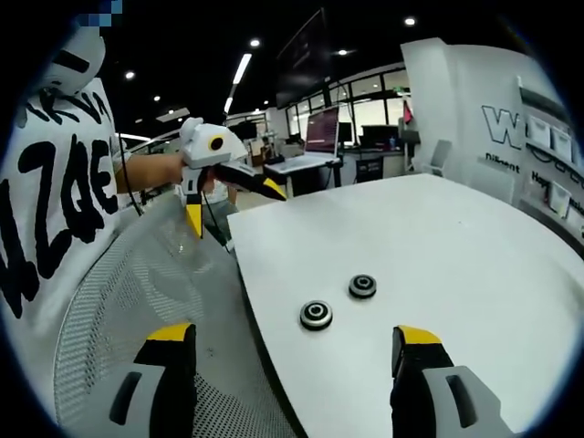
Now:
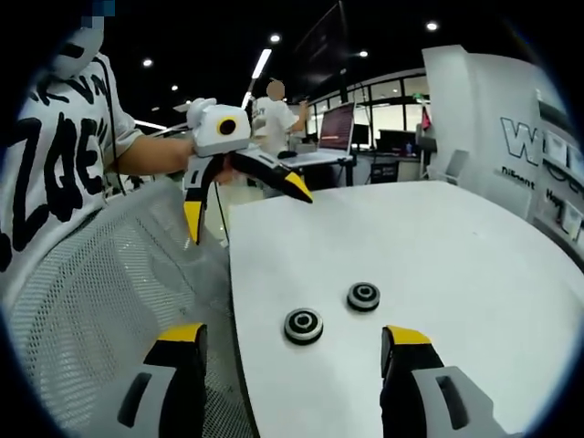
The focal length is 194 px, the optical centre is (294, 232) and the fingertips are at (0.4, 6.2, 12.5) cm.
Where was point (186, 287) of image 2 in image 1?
[197, 294]
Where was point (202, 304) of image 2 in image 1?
[213, 309]
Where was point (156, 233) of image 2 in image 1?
[174, 245]
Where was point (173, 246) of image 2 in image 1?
[185, 256]
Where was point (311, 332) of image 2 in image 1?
[323, 320]
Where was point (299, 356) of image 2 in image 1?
[316, 340]
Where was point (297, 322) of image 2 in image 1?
[311, 312]
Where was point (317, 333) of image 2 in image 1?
[328, 320]
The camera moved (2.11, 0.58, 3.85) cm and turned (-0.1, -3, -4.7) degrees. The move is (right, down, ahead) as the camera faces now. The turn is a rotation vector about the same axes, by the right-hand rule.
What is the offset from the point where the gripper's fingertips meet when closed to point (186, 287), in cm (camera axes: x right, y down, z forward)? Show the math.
In image 1: (197, 294)
Lens distortion: too large to triangulate
Depth by eye ≈ 21.2 cm
Right of the camera ≈ -13.6 cm
Down from the camera ≈ 7.0 cm
From the fingertips = (right, down, depth) − fingertips = (-13.6, 7.0, 21.2) − (0.4, 6.2, 12.5) = (-14.0, 0.8, 8.7) cm
Would the fingertips close on that exact spot? no
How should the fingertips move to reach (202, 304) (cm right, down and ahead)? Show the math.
In image 1: (213, 309)
Lens distortion: too large to triangulate
Depth by eye ≈ 21.9 cm
Right of the camera ≈ -11.9 cm
Down from the camera ≈ 9.3 cm
From the fingertips = (right, down, depth) − fingertips = (-11.9, 9.3, 21.9) − (0.4, 6.2, 12.5) = (-12.3, 3.1, 9.4) cm
Would the fingertips close on that exact spot? no
